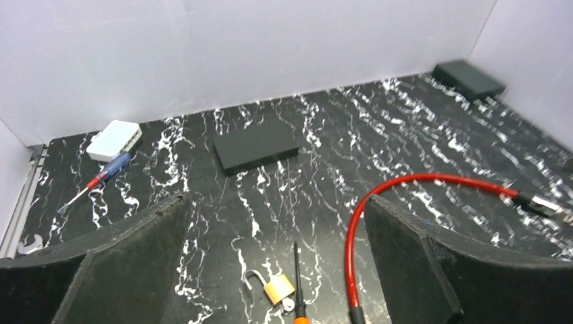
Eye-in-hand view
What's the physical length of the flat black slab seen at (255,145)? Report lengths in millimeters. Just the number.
166
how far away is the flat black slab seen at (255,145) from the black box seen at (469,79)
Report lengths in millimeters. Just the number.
630
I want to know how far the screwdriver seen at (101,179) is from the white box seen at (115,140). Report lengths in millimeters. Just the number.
100
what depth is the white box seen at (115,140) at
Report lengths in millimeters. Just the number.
619
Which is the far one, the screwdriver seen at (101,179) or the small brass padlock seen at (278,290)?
screwdriver
